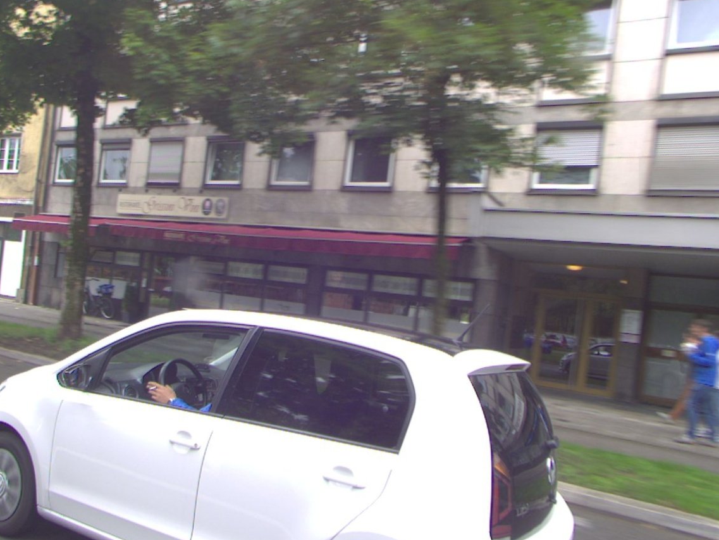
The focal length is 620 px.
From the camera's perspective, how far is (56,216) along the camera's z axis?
67.1ft

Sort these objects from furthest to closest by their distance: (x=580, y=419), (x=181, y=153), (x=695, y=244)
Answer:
(x=181, y=153)
(x=695, y=244)
(x=580, y=419)

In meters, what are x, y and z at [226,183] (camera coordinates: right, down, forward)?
(-3.82, -2.35, 17.82)

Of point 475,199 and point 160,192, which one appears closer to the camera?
point 475,199

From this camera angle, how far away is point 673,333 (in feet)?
48.1

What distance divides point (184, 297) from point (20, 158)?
9511 millimetres

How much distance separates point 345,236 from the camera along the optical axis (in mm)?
15048

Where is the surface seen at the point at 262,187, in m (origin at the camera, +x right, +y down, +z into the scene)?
(-2.69, -2.17, 17.19)

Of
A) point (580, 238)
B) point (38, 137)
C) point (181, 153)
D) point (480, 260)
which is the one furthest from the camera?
point (38, 137)

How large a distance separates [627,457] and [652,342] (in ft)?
26.0

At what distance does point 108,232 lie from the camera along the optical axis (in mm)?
19781

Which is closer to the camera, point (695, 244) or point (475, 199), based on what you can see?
point (695, 244)

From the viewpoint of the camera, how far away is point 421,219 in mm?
15004

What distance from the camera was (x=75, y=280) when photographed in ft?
37.6

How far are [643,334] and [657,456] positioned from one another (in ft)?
22.2

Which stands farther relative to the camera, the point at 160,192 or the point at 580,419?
the point at 160,192

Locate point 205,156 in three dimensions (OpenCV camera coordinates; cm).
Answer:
(-451, -319, 1824)

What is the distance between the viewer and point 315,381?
8.34 ft

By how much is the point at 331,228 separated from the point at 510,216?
481 centimetres

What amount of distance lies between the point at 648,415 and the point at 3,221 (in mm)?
21695

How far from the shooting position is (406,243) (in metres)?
14.0

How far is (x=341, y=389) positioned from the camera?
2790mm

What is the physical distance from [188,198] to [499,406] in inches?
674
